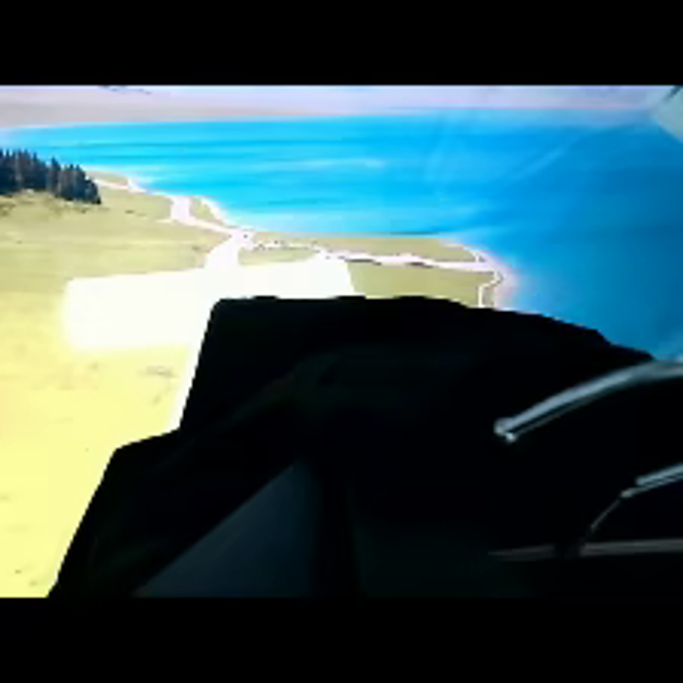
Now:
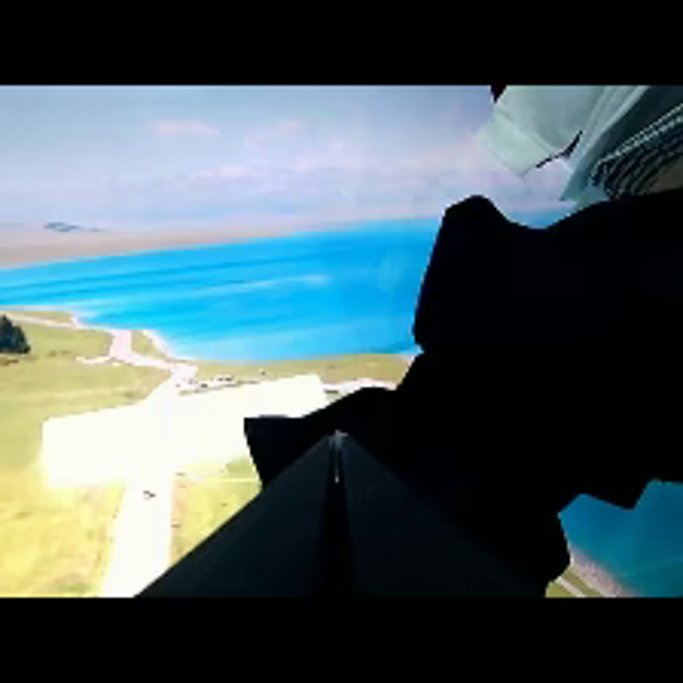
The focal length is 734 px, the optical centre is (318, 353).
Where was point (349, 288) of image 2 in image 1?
[411, 181]
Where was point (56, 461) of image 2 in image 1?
[90, 345]
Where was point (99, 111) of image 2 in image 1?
out of view
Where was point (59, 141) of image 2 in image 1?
out of view
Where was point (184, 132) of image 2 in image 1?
out of view
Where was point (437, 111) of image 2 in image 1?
out of view
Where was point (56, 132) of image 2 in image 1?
out of view
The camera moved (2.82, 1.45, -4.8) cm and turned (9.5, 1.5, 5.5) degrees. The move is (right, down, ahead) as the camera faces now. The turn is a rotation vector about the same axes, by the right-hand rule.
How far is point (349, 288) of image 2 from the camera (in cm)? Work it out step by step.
In image 1: (411, 181)
Lens distortion: small
Without the rotation = (411, 181) rotated by (-9.5, -1.5, -5.5) degrees = (379, 299)
Parallax in x = 379 − 349 = 30 px
Pixels from centre = 379 − 318 = 61 px
Depth = (focal length × move right − pixels from centre × move ahead) / parallax = (734 × 2.82 − 61 × (-4.8)) / 30 = (2069.88 − (-292.8)) / 30 = 2362.68 / 30 = 78.8 cm
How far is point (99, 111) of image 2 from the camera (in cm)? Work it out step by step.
In image 1: out of view, so can't triangulate
Estimated depth ≈ 79.0 cm
